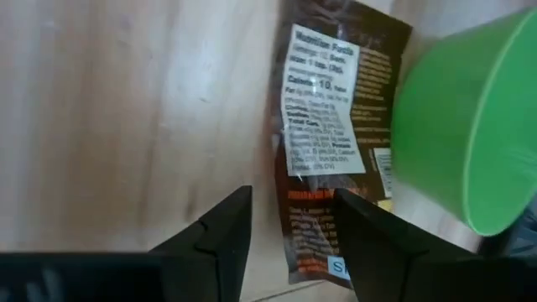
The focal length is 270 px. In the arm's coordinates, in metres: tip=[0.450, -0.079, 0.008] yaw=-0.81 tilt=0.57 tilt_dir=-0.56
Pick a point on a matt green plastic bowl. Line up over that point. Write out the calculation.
Matt green plastic bowl: pixel (470, 126)
Spot straight below the gripper: (295, 198)
Gap right in the picture ~ 0.065 m
Gap up in the picture ~ 0.029 m
Picture right, in the arm's axes = (cos(yaw), sin(yaw)) = (cos(-0.81), sin(-0.81)) = (0.689, -0.724)
Picture up, in the arm's axes = (-sin(yaw), cos(yaw)) = (0.724, 0.689)
Move = gap right * picture right + gap up * picture up = 0.065 * (0.689, -0.724) + 0.029 * (0.724, 0.689) = (0.066, -0.027) m
Goal = tip + move = (0.450, -0.079) + (0.066, -0.027) = (0.516, -0.106) m
Distance to move = sqrt(0.066**2 + (-0.027)**2) = 0.071 m
Lined up before moving (within 0.02 m)? 0.071 >= 0.02, so no
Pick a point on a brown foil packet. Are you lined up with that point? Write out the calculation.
Brown foil packet: pixel (336, 151)
Spot straight below the gripper: (295, 198)
Gap right in the picture ~ 0.023 m
Gap up in the picture ~ 0.017 m
Picture right, in the arm's axes = (cos(yaw), sin(yaw)) = (cos(-0.81), sin(-0.81)) = (0.689, -0.724)
Picture up, in the arm's axes = (-sin(yaw), cos(yaw)) = (0.724, 0.689)
Move = gap right * picture right + gap up * picture up = 0.023 * (0.689, -0.724) + 0.017 * (0.724, 0.689) = (0.028, -0.005) m
Goal = tip + move = (0.450, -0.079) + (0.028, -0.005) = (0.478, -0.084) m
Distance to move = sqrt(0.028**2 + (-0.005)**2) = 0.028 m
Lined up (within 0.02 m)? 0.028 >= 0.02, so no
